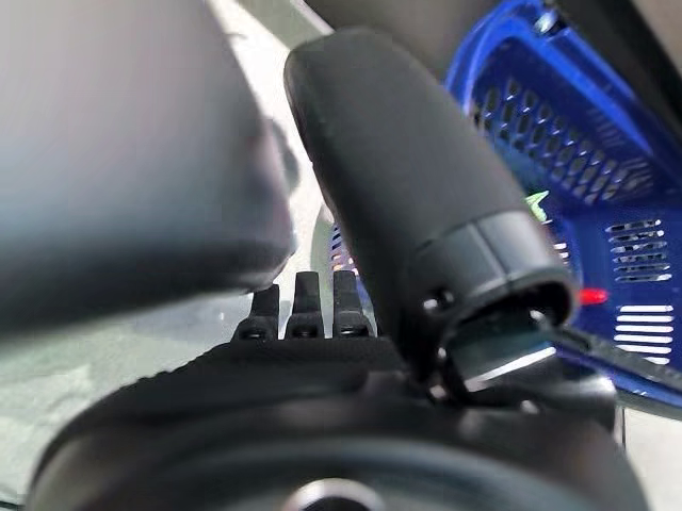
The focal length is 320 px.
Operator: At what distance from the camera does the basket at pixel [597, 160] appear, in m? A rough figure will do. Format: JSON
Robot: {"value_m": 0.41}
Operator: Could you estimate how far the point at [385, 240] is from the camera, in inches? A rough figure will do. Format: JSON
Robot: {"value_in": 2}
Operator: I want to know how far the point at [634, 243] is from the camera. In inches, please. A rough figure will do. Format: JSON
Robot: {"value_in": 18}
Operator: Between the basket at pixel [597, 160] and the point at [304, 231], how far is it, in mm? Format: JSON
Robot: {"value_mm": 397}
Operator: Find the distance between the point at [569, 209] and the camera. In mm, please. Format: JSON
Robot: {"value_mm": 493}
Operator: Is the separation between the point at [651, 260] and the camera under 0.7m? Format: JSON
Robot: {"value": true}
